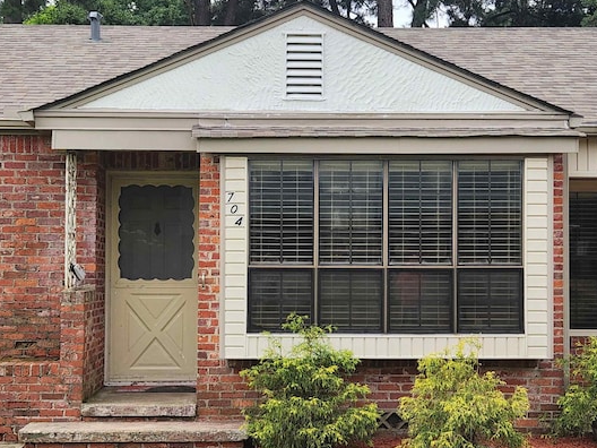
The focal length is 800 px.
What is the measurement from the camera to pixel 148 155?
8.62 metres

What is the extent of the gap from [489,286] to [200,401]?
9.77ft

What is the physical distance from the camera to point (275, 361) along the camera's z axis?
281 inches

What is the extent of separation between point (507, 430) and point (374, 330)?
1958mm

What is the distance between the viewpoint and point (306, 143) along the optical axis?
7.63 m

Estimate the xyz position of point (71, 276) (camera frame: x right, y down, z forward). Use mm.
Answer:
(-2277, 528, 7960)

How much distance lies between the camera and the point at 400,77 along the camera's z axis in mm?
7970

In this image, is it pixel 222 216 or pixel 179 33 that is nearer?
pixel 222 216

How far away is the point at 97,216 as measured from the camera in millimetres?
8347

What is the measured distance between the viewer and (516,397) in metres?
6.14

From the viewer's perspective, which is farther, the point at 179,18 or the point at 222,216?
the point at 179,18

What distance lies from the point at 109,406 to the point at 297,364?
2.01m

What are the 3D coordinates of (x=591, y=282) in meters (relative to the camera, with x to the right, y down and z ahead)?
(3.55, 0.70, 9.70)

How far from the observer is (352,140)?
300 inches

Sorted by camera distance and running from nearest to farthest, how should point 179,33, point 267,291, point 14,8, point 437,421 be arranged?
point 437,421
point 267,291
point 179,33
point 14,8

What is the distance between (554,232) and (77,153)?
482cm

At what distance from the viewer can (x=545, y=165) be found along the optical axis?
7699mm

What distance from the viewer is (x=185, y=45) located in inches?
444

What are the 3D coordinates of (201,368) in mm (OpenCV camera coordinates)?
(-932, 1389, 7647)

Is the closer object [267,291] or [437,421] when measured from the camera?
[437,421]

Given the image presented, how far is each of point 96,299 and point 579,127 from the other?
208 inches

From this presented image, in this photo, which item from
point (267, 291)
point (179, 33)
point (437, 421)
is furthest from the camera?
point (179, 33)

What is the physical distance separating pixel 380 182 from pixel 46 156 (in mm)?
3525
